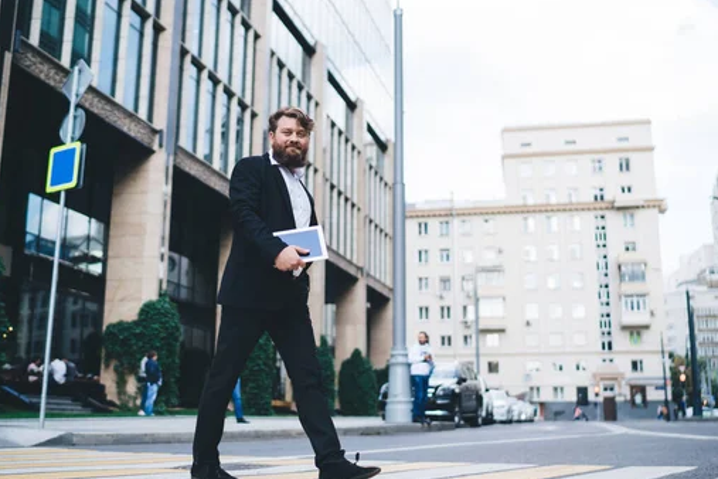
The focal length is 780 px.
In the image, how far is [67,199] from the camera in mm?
25612

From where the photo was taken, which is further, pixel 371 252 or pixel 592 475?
pixel 371 252

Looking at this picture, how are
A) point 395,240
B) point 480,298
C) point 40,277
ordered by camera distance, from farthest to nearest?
point 480,298, point 40,277, point 395,240

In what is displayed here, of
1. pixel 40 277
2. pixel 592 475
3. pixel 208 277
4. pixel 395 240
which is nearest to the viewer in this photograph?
pixel 592 475

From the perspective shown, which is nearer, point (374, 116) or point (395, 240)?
point (395, 240)

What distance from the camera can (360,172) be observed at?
41560 millimetres

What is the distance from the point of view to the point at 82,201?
87.4ft

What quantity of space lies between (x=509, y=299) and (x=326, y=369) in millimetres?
45228

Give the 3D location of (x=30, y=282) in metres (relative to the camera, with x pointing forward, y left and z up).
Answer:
(24.37, 10.36, -1.36)

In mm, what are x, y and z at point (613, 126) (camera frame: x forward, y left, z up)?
(79219, -25799, 11388)

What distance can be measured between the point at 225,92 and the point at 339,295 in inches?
635

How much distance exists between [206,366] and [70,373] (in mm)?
9679

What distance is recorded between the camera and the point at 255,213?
3.89m

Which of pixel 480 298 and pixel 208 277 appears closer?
pixel 208 277

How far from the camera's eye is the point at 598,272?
7355 centimetres

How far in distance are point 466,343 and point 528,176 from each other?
18.5m

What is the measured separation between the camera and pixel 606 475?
4.61 m

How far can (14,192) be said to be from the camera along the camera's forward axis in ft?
78.6

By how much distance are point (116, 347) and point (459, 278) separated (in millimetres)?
58454

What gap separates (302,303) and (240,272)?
1.16ft

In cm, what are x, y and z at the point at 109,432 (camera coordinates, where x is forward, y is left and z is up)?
(853, 276, -214)

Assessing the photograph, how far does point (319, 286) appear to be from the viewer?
33385 mm

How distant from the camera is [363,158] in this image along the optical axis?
41.9 metres
